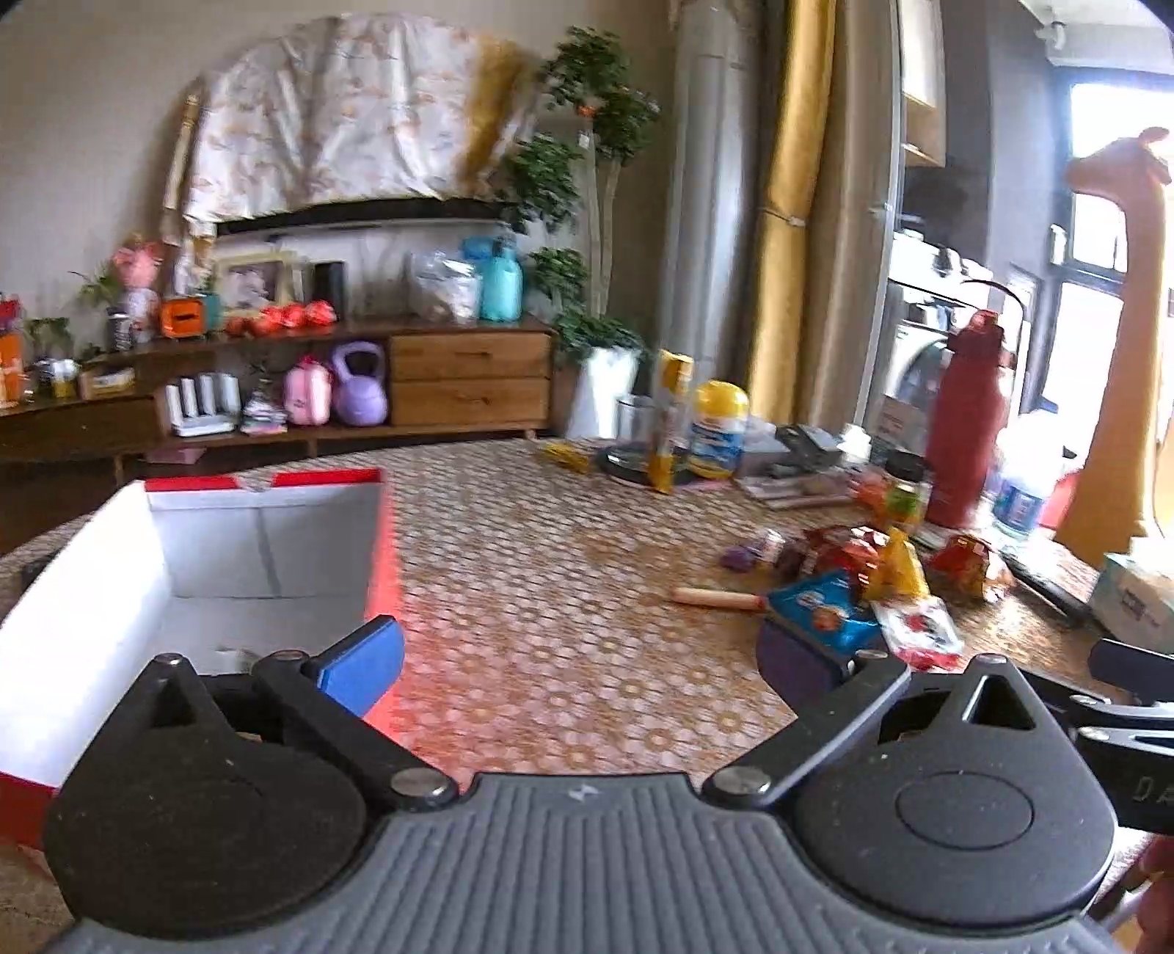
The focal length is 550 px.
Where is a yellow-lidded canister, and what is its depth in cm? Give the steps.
Pixel: (720, 434)
Opposite edges: (710, 478), (726, 382)
Span in pixels = sqrt((726 - 710)^2 + (478 - 382)^2) = 97 px
Actual span: about 11.3 cm
Depth = focal length * actual span / span in pixels = 550 * 11.3 / 97 = 64.1 cm
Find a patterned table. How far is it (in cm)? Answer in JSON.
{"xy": [558, 529], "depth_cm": 51.5}
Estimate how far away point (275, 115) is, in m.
1.294
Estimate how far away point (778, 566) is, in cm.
45.9
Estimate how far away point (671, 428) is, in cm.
58.9
